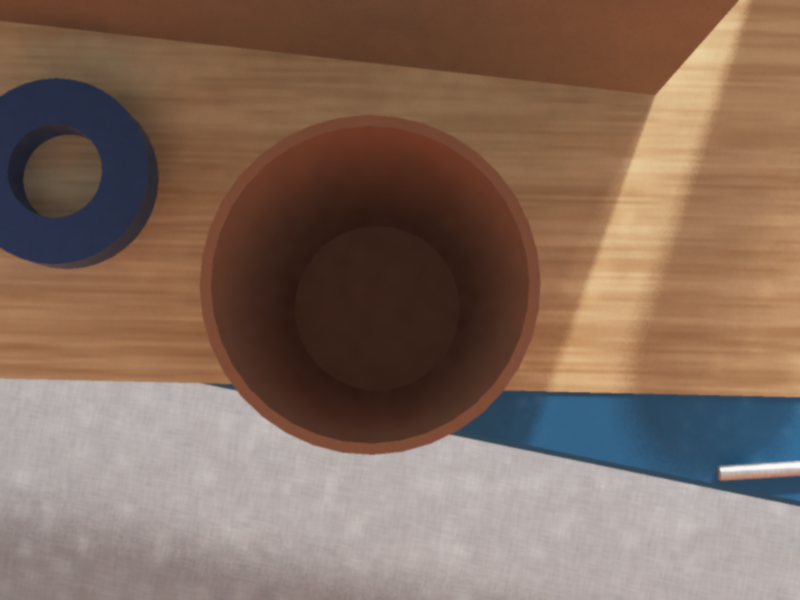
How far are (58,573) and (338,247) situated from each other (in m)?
0.795

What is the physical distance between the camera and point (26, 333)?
1.528 ft

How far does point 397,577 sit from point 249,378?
835 mm

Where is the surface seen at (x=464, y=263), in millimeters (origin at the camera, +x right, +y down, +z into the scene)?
(21, -12, 436)

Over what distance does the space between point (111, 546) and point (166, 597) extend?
0.066 m

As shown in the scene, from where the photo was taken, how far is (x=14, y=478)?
1167 mm

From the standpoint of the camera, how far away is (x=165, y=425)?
1.170 metres

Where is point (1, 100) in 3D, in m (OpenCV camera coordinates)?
(-0.136, -0.068, 0.452)

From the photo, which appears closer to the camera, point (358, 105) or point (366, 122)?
point (366, 122)

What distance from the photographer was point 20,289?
46.7cm

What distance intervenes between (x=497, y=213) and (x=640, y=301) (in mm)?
117

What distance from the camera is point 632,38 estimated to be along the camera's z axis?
15.87 inches

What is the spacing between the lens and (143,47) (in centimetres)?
47.2

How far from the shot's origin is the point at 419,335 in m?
0.461

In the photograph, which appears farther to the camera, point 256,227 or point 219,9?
point 219,9

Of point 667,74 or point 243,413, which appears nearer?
point 667,74

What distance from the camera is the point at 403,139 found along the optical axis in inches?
14.27

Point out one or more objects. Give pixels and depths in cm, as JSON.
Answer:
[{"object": "cup", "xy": [370, 284], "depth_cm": 46.3}]
